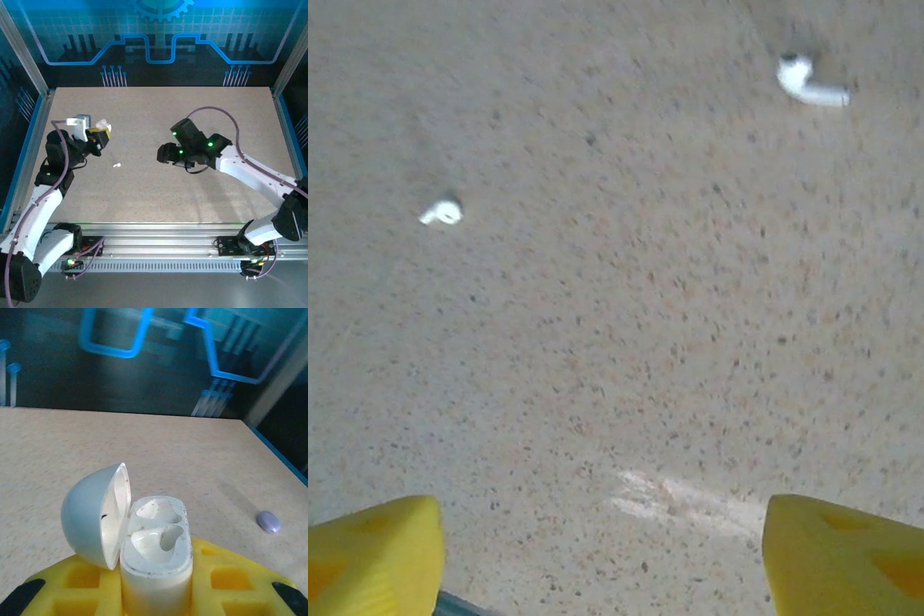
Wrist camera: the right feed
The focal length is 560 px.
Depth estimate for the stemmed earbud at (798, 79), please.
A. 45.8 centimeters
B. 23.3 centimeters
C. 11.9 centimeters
B
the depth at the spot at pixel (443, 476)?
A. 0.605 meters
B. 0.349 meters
B
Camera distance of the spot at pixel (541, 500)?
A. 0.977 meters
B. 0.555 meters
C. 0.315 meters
C
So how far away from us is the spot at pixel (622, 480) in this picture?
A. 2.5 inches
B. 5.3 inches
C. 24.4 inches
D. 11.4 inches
D
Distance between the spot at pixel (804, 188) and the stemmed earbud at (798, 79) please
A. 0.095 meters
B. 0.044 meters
B
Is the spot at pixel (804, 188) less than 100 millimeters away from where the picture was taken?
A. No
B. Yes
A
